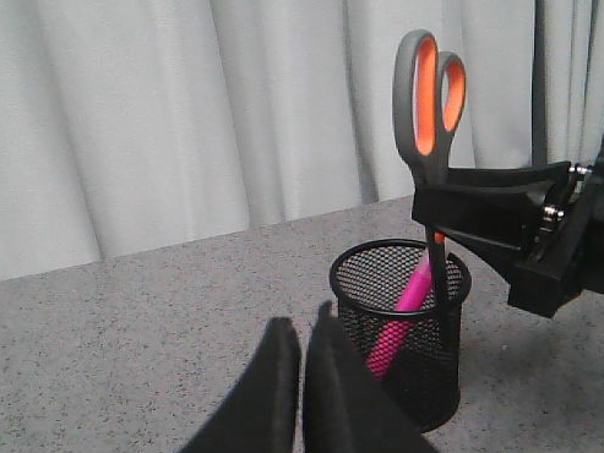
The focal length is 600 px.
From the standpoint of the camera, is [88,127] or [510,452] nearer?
[510,452]

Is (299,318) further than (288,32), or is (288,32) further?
(288,32)

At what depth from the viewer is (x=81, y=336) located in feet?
1.700

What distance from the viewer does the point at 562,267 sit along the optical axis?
0.269 m

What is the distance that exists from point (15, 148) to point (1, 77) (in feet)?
0.213

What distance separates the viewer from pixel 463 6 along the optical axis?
0.672 metres

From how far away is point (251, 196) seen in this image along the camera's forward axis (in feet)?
2.201

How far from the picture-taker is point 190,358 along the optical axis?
19.08 inches

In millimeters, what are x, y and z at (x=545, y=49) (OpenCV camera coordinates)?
(294, -213, 720)

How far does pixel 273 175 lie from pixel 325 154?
6.2cm

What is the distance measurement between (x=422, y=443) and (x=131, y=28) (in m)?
0.553

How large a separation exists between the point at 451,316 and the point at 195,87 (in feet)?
1.093

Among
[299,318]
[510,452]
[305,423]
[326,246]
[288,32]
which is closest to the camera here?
[305,423]

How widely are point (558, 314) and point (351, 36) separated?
34.6cm

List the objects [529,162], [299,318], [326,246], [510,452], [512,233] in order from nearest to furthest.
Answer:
[512,233] → [510,452] → [299,318] → [326,246] → [529,162]

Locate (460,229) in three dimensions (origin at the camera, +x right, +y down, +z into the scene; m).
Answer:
(0.084, 0.001, 0.320)

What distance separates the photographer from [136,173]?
2.039 feet

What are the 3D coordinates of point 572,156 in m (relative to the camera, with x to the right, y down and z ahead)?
(0.349, -0.091, 0.779)

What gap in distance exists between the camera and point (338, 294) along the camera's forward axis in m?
0.379

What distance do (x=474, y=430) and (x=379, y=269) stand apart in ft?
0.388

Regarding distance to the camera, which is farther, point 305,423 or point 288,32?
point 288,32

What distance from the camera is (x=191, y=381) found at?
0.460 m

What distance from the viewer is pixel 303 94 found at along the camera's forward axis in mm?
616
